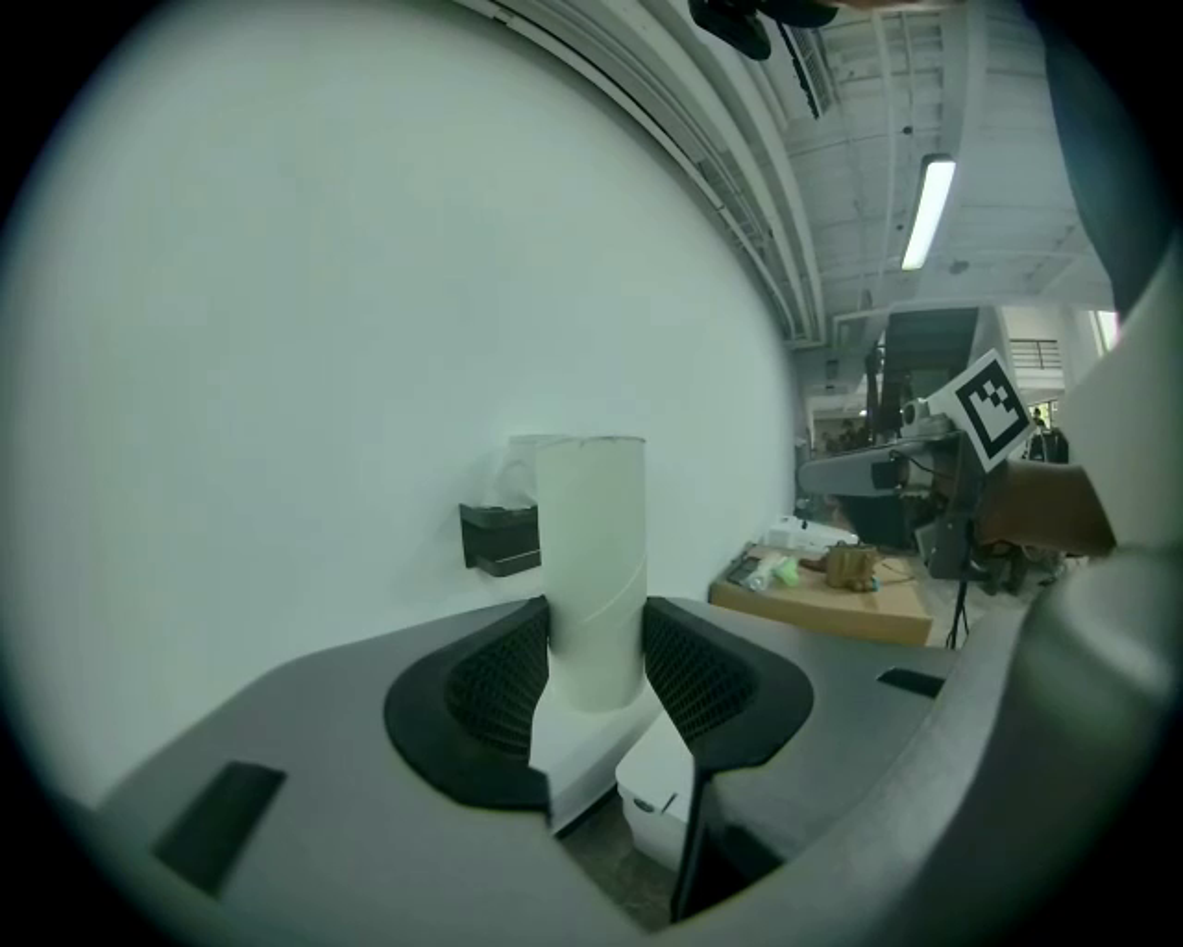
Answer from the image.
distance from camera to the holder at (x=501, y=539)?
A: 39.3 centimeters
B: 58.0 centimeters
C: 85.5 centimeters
A

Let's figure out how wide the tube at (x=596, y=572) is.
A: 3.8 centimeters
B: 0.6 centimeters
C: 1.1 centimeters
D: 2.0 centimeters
A

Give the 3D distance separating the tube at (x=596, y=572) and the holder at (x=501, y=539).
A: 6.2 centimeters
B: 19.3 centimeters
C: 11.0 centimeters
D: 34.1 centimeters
D

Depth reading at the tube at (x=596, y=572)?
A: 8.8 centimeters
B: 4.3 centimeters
A

